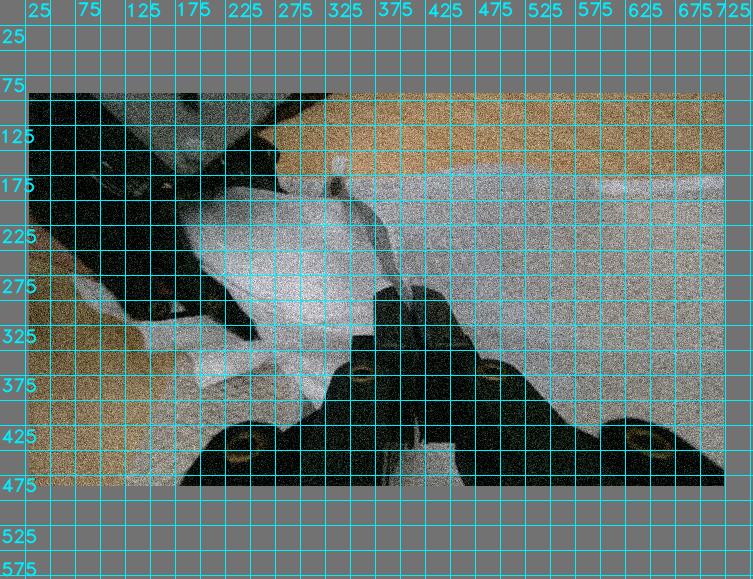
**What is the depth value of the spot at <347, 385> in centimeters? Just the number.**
6.6

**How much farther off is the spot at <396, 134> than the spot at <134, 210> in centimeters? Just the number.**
17.5

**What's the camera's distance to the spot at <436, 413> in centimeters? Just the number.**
7.8

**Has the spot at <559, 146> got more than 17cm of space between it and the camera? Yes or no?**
yes

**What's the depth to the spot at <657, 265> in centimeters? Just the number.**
24.3

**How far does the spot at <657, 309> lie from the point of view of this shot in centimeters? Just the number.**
22.9

